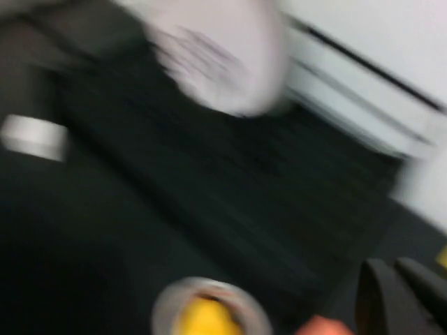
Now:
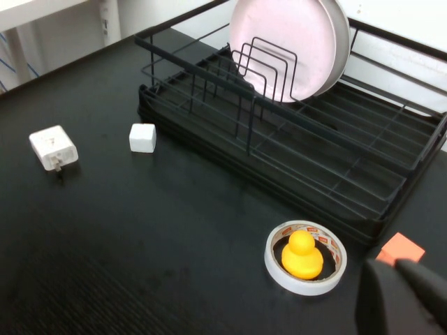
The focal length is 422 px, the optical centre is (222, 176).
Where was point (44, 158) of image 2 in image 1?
out of view
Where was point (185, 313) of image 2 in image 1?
out of view
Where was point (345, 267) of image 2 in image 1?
out of view
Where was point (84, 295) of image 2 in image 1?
out of view
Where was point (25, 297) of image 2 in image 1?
out of view
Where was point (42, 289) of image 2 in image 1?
out of view
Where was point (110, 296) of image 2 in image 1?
out of view
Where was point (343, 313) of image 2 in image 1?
out of view
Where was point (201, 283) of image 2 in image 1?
out of view
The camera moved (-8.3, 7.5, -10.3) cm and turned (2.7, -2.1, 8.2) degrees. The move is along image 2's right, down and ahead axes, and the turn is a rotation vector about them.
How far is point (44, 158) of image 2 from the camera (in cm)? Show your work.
Same point in image 1: out of view, so can't triangulate
Depth ≈ 58.3 cm
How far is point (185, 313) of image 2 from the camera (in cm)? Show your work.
Same point in image 1: out of view, so can't triangulate
Depth ≈ 46.6 cm
